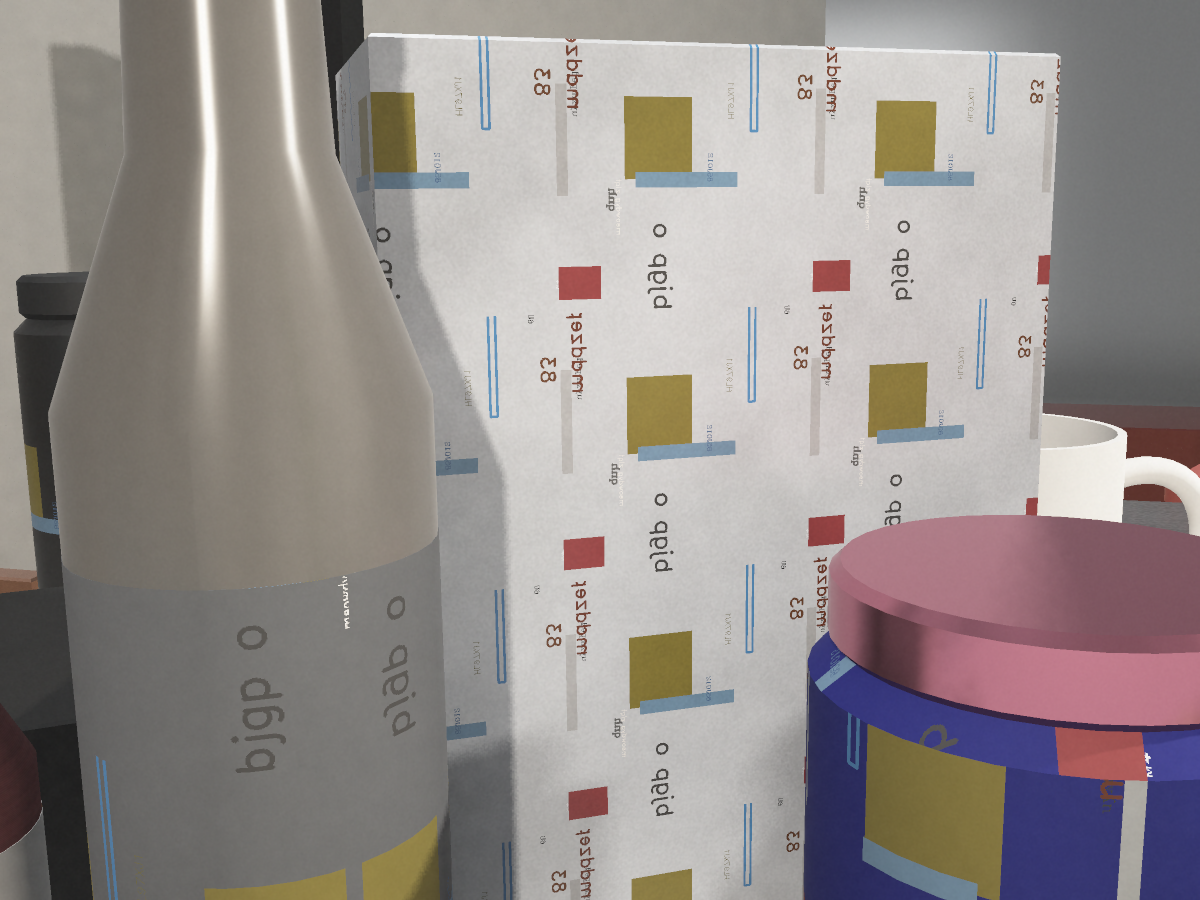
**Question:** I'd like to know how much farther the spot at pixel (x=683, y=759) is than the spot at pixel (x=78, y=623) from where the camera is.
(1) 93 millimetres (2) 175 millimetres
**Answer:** 1

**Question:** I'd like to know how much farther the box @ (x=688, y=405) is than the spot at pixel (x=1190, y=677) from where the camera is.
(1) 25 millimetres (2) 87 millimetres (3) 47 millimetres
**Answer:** 2

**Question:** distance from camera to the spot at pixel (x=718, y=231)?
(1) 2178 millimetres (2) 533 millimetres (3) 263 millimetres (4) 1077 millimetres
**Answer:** 3

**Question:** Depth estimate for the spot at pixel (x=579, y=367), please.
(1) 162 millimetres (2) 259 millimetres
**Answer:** 2

